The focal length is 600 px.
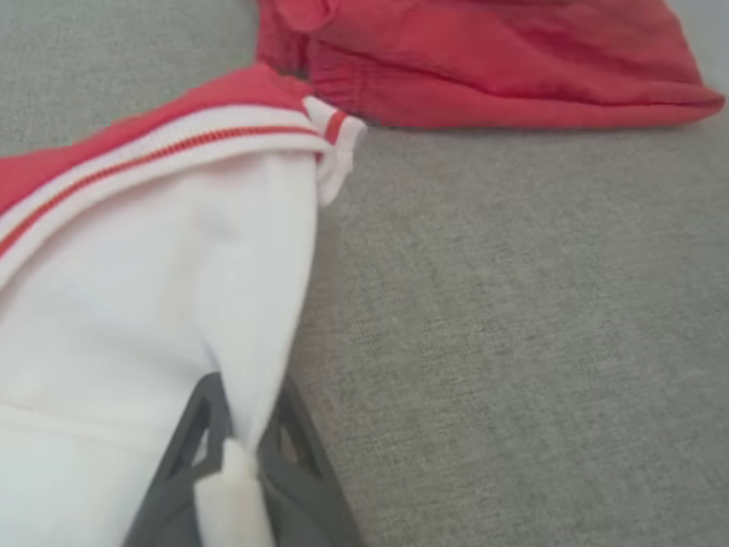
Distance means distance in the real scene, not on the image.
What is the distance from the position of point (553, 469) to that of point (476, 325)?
0.138 ft

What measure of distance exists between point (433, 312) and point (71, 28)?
232mm

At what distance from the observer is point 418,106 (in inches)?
8.38

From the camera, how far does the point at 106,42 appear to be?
0.265 metres

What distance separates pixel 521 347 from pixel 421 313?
26 mm

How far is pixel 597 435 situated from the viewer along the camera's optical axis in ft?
0.463

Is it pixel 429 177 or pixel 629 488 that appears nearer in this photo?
pixel 629 488

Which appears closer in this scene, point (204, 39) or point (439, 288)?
point (439, 288)

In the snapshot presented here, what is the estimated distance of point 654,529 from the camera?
127mm

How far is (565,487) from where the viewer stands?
131mm

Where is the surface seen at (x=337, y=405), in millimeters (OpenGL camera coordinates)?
(-6, -31, -139)

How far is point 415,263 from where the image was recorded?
17.4cm

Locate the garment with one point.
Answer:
(121, 378)

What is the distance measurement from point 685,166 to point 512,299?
0.314ft

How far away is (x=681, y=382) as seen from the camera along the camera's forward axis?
15.5cm

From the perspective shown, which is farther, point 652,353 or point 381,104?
point 381,104

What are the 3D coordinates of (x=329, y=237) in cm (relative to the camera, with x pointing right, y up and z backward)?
(-1.1, 1.0, -17.7)

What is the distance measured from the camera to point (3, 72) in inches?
9.53
